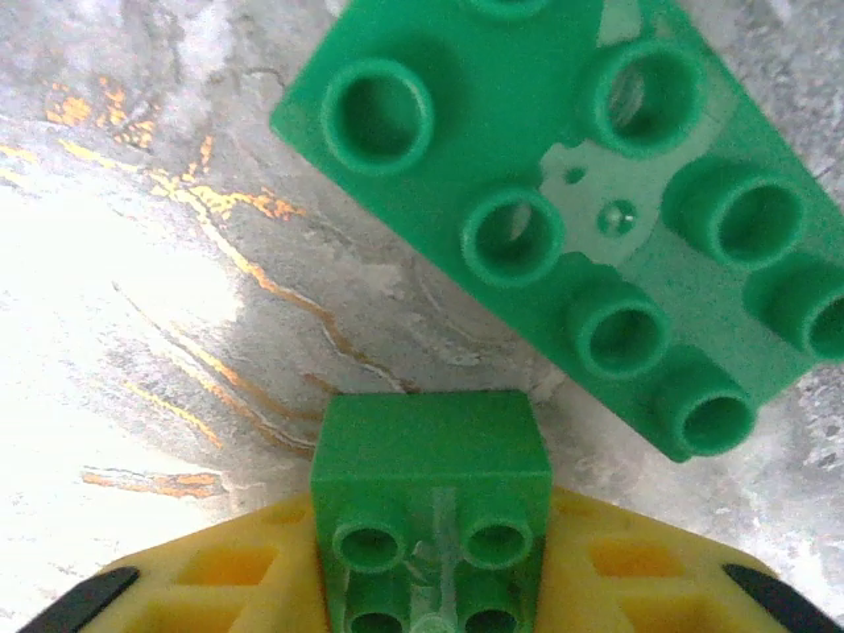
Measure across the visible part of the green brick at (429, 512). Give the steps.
True size ≈ 3.2 cm
Edges: (315, 512), (546, 512)
Size in pixels = 546 − 315 = 231 px
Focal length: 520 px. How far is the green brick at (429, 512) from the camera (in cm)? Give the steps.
Depth = focal length × true size ÷ size in pixels = 520 × 3.2 ÷ 231 = 7.2 cm
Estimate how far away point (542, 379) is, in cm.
8.2
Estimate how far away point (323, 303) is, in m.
0.075
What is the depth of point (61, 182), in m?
0.067
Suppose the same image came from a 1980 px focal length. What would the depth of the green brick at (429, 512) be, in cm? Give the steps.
Depth = focal length × true size ÷ size in pixels = 1980 × 3.2 ÷ 231 = 27.4 cm
